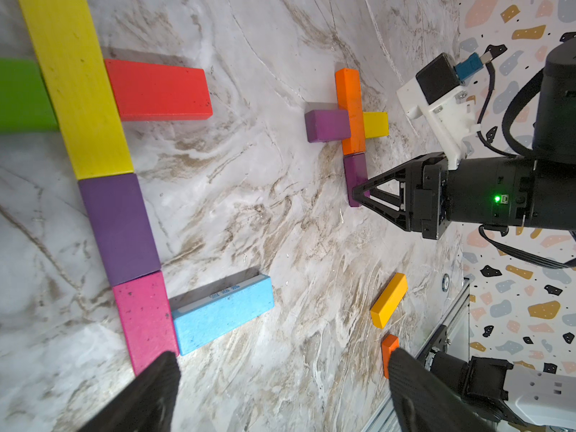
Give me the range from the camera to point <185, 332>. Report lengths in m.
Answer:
Roughly 0.170 meters from the viewpoint.
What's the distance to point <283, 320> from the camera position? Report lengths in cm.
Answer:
The camera is 25.0 centimeters from point <283, 320>.
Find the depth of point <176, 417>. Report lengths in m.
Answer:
Roughly 0.181 meters from the viewpoint.
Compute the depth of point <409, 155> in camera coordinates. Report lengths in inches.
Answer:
Around 16.6 inches.
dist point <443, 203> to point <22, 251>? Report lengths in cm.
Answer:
Somewhere around 30.7 centimeters.
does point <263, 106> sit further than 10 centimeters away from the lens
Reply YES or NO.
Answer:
YES
